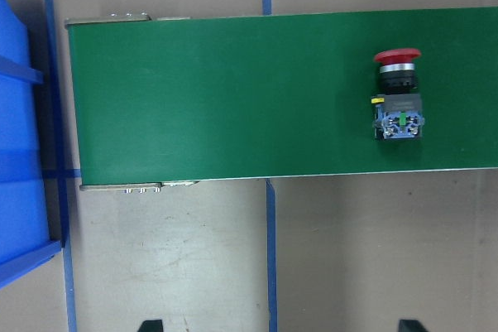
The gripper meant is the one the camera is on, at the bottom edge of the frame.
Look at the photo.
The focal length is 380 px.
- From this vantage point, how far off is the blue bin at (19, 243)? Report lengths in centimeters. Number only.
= 38.5
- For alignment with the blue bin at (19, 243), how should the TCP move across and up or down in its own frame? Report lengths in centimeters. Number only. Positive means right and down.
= [-25.0, 2.2]
